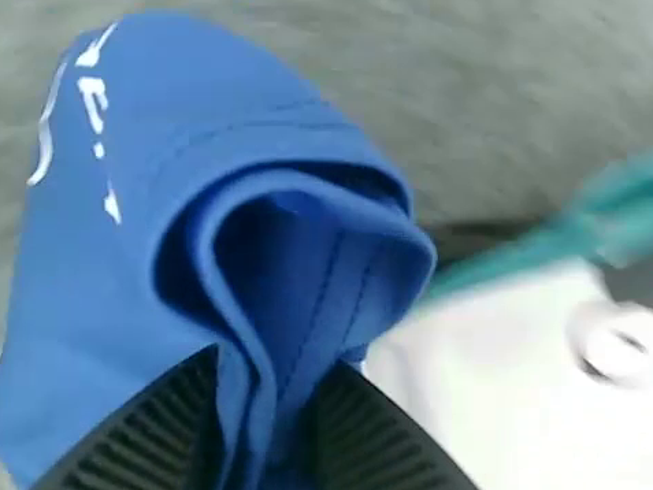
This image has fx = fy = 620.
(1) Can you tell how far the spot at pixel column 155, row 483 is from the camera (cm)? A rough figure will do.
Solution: The depth is 9cm.
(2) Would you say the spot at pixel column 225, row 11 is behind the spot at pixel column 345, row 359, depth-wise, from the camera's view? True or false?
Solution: True.
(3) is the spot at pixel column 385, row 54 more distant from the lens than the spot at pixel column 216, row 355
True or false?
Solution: True.
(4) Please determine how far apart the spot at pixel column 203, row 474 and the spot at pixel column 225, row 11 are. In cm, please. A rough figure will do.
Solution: roughly 19cm
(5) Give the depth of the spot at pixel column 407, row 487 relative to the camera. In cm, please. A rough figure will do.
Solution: About 9cm.
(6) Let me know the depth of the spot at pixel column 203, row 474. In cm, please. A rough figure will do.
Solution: Around 10cm.
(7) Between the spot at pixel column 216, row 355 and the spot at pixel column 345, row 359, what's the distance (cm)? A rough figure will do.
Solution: Best guess: 3cm.
